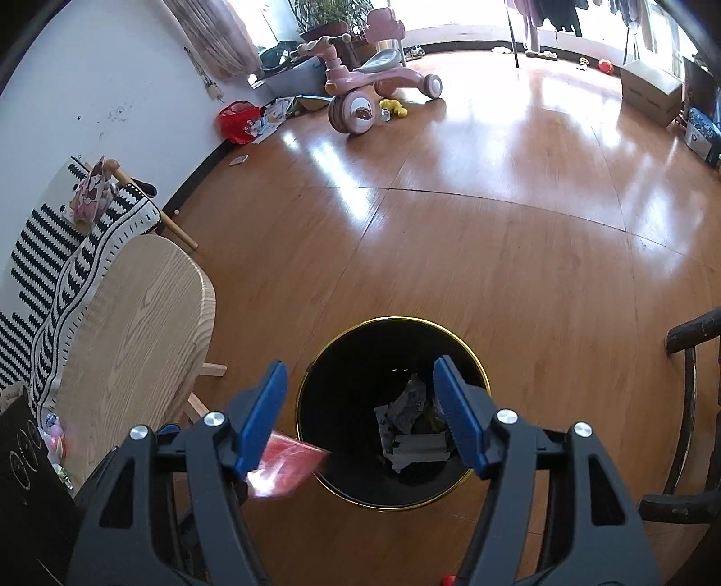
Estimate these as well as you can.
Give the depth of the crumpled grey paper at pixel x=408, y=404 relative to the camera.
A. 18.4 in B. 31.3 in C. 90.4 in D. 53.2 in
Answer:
A
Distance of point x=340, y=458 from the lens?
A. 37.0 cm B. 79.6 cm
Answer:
A
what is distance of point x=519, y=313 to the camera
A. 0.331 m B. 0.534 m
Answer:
B
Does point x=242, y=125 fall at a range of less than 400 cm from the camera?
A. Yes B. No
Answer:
A
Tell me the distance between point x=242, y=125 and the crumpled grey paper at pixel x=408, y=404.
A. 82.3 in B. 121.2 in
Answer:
A
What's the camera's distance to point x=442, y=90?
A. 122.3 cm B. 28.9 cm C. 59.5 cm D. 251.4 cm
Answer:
A
